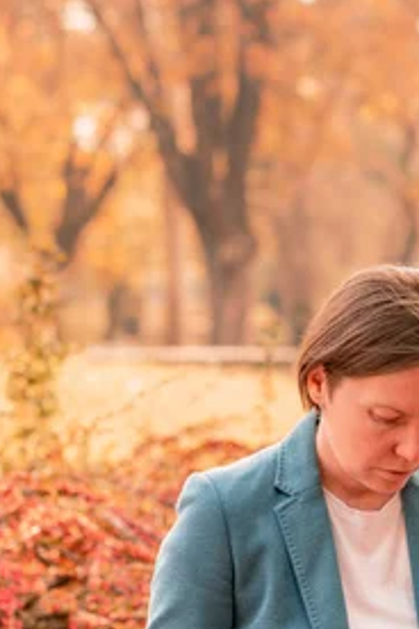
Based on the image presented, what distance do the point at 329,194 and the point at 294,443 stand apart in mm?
41894

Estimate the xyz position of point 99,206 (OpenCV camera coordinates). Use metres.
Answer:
(-1.97, -1.92, 34.00)

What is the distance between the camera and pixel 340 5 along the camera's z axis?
2413 cm

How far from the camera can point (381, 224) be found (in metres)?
50.7

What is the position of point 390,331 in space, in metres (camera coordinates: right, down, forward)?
(0.27, 0.03, 2.80)

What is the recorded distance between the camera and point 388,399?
2.79 m

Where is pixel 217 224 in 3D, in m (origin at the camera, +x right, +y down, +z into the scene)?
(0.10, -1.16, 24.57)

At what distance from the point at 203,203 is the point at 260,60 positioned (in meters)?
2.04

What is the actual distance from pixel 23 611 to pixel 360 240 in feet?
151

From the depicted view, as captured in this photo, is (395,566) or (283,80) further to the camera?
(283,80)

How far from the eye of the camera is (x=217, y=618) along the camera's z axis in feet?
9.41

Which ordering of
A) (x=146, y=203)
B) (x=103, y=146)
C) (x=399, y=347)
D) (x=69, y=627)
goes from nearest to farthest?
(x=399, y=347) < (x=69, y=627) < (x=103, y=146) < (x=146, y=203)

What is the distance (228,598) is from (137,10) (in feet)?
71.6

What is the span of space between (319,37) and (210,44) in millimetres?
1379

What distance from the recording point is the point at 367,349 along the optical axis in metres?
2.80

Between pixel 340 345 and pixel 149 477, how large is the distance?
2.87 meters

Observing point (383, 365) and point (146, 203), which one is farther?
point (146, 203)

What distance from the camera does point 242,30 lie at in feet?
78.2

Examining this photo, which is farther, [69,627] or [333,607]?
[69,627]

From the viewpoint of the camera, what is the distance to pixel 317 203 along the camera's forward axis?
1735 inches

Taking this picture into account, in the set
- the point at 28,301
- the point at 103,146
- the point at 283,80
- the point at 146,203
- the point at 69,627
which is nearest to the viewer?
the point at 69,627

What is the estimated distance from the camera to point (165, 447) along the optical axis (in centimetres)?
596

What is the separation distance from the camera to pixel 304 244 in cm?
3856
